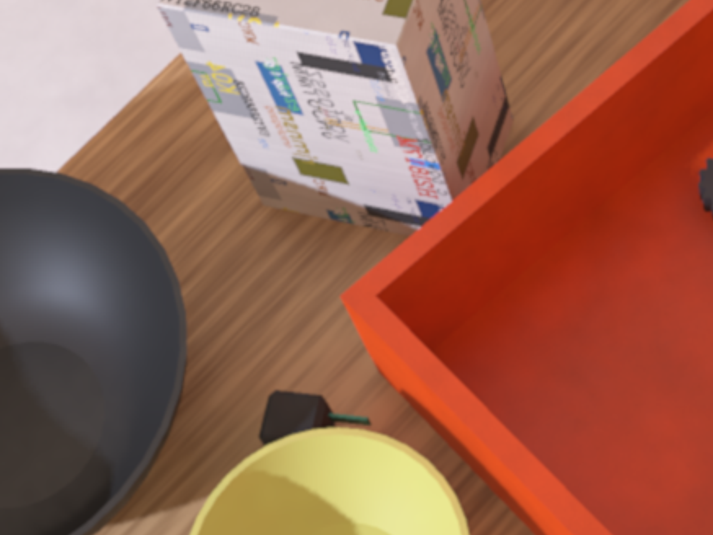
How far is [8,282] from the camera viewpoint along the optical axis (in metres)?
0.858

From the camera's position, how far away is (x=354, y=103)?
745 mm

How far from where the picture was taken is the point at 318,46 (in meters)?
0.713

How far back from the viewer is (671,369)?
2.568 feet
